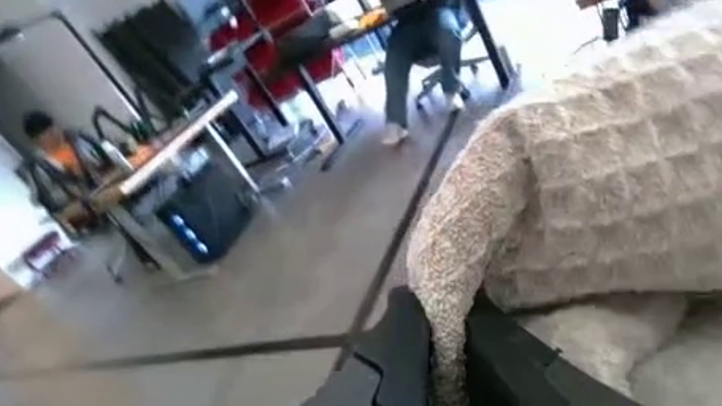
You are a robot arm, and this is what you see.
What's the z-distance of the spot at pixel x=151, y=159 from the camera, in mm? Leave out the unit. 3090
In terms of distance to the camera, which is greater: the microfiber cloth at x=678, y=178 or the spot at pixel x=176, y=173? spot at pixel x=176, y=173
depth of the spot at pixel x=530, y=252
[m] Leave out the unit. 0.095
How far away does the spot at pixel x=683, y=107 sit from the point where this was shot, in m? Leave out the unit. 0.085
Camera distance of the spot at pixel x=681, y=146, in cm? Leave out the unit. 8.4
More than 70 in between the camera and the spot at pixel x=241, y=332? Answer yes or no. Yes
